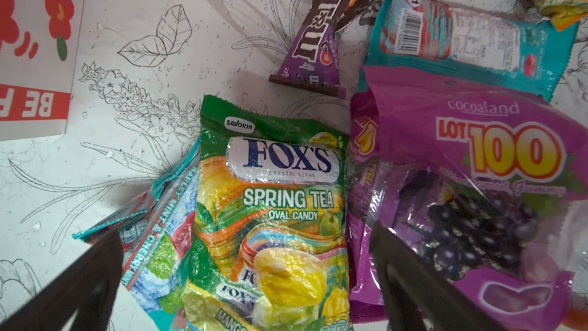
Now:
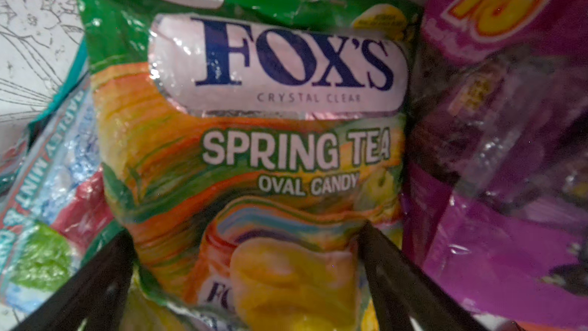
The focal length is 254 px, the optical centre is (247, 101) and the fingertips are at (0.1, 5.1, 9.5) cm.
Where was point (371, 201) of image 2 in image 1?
[328, 231]
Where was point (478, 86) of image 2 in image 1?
[369, 172]
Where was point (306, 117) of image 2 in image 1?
[289, 182]
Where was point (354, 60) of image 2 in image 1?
[311, 157]
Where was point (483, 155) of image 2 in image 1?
[373, 204]
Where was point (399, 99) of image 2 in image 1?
[335, 177]
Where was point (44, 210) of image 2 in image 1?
[170, 226]
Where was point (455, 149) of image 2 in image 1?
[364, 202]
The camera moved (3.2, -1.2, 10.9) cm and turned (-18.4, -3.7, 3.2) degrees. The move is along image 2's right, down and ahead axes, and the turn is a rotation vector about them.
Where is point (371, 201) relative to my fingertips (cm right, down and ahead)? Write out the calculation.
In image 1: (328, 231)
Lens distortion: small, but non-square pixels can throw off triangulation
Depth ≈ 9.0 cm
Right of the camera ≈ 4.4 cm
Down from the camera ≈ 3.3 cm
From the fingertips = (right, down, depth) - fingertips = (4.4, 3.3, 9.0) - (0.1, 5.1, 9.5) = (4.3, -1.8, -0.5) cm
Between the fingers? maybe
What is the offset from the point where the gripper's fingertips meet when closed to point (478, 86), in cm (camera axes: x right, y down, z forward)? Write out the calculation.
In image 1: (369, 172)
Lens distortion: small
Without the rotation = (369, 172) rotated by (18.4, 3.7, -3.2) degrees = (387, 82)
Parallax in x = 387 - 478 = -91 px
Pixels from centre = 387 - 247 = 140 px
Depth = (focal length * move right - pixels from centre * move ahead) / parallax = (254 * 3.2 - 140 * 10.9) / (-91) = (812.8 - 1526) / (-91) = -713.2 / (-91) = 7.8 cm
Right of the camera = (x - centre x) * depth / focal length = (478 - 247) * 7.8 / 254 = 7.1 cm
Down from the camera = (y - centre y) * depth / focal length = (86 - 101) * 7.8 / 254 = -0.5 cm
From the fingertips = (right, down, depth) - fingertips = (7.1, -0.5, 7.8) - (0.1, 5.1, 9.5) = (7.0, -5.6, -1.7) cm
Between the fingers? no
